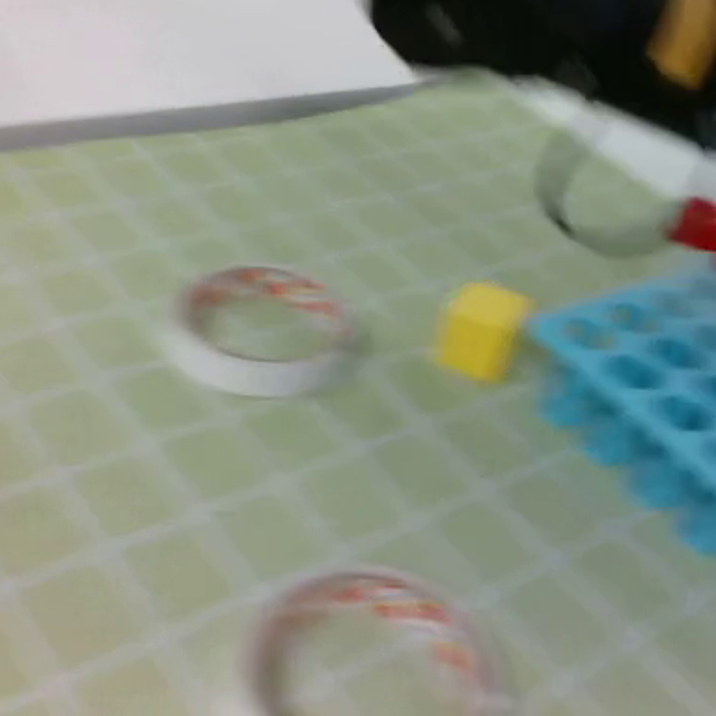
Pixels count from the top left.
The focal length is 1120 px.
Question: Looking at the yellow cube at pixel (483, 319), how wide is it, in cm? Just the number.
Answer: 4

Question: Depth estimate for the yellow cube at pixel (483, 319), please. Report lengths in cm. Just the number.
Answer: 59

